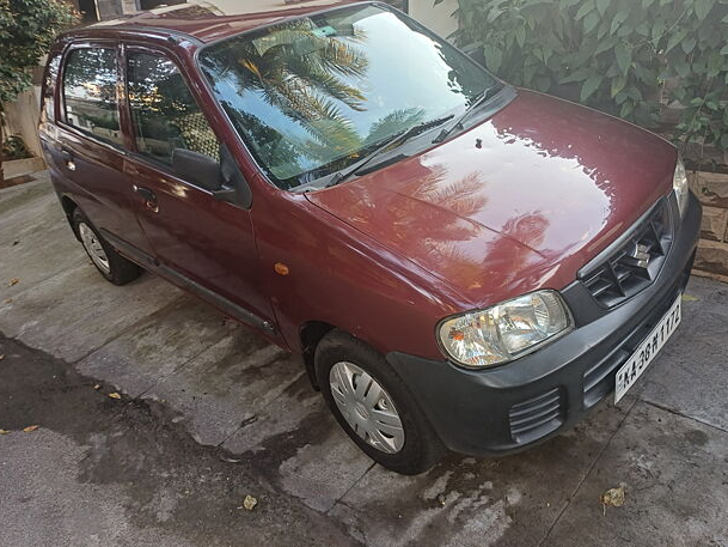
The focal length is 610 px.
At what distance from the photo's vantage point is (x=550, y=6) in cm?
377

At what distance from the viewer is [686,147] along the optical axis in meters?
3.65

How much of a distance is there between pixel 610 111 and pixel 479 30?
1113mm

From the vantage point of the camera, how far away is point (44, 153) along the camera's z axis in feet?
14.8

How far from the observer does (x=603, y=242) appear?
2.19m

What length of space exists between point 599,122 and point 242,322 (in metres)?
2.05

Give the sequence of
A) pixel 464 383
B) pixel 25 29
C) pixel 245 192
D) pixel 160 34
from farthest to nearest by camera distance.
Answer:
pixel 25 29 → pixel 160 34 → pixel 245 192 → pixel 464 383

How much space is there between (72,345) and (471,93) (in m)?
3.00

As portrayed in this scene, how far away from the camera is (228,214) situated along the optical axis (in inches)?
107

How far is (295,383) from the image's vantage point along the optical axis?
3313mm

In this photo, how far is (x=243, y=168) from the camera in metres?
2.56

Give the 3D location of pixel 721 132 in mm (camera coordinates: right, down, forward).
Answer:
(2019, -797, 3397)

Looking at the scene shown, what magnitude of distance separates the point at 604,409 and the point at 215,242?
199 cm

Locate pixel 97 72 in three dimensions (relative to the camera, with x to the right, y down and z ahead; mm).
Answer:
(-1576, -1187, 3577)

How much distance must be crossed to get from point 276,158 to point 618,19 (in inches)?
88.2

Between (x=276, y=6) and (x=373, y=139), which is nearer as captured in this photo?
(x=373, y=139)

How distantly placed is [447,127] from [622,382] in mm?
1368

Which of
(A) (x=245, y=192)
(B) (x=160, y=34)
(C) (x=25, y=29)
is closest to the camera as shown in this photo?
(A) (x=245, y=192)

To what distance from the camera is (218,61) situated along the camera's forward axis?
280 centimetres

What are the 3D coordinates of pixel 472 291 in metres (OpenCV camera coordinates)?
(0.36, 0.06, 1.99)

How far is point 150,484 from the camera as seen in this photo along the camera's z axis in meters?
2.82

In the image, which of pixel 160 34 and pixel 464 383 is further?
pixel 160 34

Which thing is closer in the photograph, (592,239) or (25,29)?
(592,239)
